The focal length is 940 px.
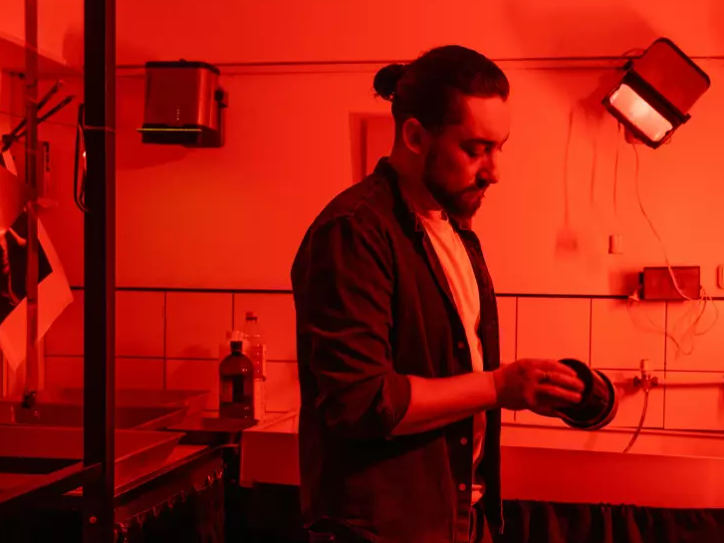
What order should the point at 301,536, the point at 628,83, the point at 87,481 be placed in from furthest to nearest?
the point at 628,83
the point at 301,536
the point at 87,481

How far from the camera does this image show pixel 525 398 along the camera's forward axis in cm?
134

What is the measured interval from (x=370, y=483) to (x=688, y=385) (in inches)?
58.0

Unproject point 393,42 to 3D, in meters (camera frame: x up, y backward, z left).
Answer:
(0.65, -2.73, -0.09)

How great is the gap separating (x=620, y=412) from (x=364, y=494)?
4.67 ft

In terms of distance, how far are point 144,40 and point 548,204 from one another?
50.3 inches

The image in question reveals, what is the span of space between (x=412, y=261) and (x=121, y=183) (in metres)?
1.64

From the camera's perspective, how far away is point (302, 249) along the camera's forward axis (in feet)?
4.72

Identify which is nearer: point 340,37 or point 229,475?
point 229,475

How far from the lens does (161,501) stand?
5.82 feet

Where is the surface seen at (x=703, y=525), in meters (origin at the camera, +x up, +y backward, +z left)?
(-0.53, -1.95, -0.71)

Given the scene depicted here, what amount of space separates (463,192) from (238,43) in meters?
1.51

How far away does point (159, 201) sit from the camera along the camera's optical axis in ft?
9.26

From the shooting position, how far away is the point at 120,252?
2.85 metres

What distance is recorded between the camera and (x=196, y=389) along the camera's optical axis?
9.06ft

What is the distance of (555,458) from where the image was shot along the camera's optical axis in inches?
79.2

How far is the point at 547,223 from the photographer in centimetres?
264

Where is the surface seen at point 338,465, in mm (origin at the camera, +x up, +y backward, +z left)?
(-282, -1356, 35)

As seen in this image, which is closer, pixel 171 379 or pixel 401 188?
pixel 401 188

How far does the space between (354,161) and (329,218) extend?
1.38 m

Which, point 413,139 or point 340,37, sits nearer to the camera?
point 413,139

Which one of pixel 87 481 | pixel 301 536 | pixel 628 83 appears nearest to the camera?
pixel 87 481

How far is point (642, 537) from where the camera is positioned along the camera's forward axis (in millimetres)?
1959
